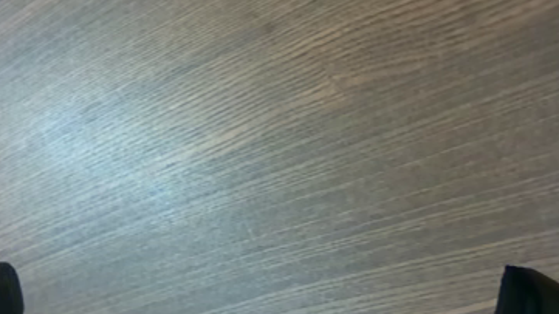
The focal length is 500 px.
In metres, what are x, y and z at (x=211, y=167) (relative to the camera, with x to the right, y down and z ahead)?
(-0.039, 0.006, 0.291)

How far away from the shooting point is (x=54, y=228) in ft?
1.09

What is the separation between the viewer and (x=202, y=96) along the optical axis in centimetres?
28.6

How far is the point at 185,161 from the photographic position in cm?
29.6

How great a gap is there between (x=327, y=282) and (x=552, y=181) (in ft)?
0.41

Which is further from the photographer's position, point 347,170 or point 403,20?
point 347,170

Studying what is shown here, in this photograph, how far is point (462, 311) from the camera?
10.33 inches

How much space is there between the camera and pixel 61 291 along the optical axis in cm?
34.0

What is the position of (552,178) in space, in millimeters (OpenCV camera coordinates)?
(127, 10, 239)

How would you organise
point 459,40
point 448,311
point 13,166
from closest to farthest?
point 459,40, point 448,311, point 13,166

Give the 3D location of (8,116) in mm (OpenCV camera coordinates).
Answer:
(-182, -27, 331)

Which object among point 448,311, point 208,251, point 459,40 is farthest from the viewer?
point 208,251

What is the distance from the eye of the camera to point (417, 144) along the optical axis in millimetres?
255

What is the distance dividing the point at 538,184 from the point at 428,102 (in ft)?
0.21

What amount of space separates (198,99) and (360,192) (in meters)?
0.10

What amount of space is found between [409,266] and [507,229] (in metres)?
0.05

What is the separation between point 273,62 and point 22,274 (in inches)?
9.11

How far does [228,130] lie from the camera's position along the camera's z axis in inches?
11.19

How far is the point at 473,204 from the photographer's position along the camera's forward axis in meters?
0.25

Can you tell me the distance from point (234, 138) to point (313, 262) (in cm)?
8.1

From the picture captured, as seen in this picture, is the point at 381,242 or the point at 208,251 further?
the point at 208,251

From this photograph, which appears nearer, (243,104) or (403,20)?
(403,20)

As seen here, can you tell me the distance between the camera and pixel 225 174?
0.29 metres
